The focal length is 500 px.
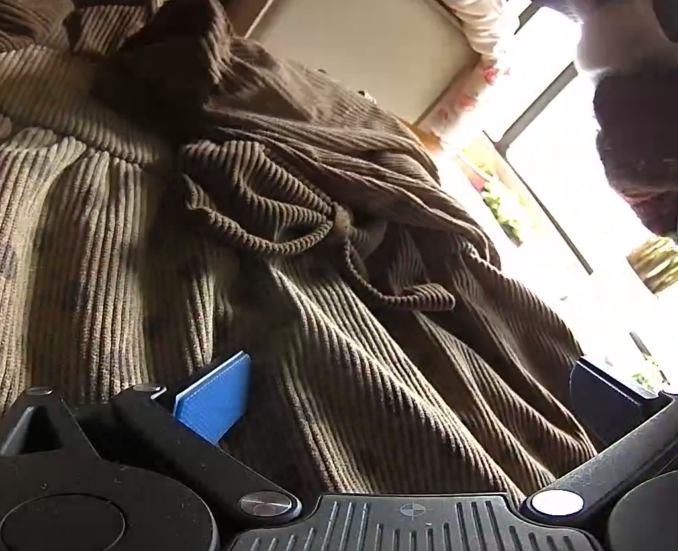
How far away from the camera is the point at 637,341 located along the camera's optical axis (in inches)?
67.81

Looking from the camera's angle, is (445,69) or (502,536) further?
(445,69)

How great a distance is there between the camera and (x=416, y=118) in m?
0.55

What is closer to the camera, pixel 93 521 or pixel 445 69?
pixel 93 521

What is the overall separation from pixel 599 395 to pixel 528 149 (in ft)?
9.26

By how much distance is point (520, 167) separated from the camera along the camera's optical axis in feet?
8.71

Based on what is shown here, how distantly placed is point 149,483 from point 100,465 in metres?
0.01

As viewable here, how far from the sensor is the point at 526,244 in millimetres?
2083

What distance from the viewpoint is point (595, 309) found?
5.413ft

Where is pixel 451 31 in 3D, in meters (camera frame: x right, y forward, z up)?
(0.114, 0.469, 0.257)

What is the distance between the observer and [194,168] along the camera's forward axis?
17.7 centimetres

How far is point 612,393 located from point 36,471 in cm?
12.0

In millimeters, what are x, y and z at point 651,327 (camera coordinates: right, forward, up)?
(1245, 1709, -231)

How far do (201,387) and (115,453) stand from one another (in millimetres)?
27

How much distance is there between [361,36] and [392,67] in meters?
0.05

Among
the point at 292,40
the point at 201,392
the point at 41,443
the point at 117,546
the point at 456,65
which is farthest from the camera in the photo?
the point at 456,65

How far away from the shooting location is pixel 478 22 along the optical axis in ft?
1.44

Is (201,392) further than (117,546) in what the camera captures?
Yes

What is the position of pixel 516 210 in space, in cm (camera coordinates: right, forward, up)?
(86.3, 229.6, 31.2)

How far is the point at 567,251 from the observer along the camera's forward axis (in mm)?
2217

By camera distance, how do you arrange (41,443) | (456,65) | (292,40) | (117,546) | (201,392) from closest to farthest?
(117,546) → (41,443) → (201,392) → (292,40) → (456,65)

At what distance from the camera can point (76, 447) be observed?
0.242 feet

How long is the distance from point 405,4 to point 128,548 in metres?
0.50
